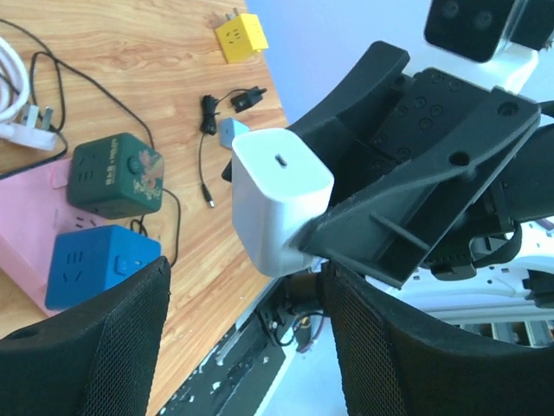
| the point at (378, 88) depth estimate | 0.197 m |
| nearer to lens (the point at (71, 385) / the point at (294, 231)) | the point at (71, 385) |
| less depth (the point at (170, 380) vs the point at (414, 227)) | the point at (414, 227) |
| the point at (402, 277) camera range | 0.183 m |
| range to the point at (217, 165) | 0.552 m |
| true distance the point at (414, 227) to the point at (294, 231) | 0.079 m |
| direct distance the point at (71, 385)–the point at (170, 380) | 0.373 m |
